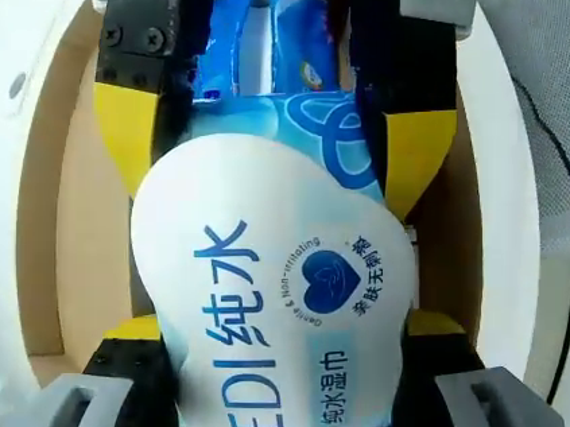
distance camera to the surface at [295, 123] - 7.8 cm
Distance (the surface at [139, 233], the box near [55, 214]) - 19.9 cm
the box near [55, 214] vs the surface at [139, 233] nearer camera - The surface at [139, 233]
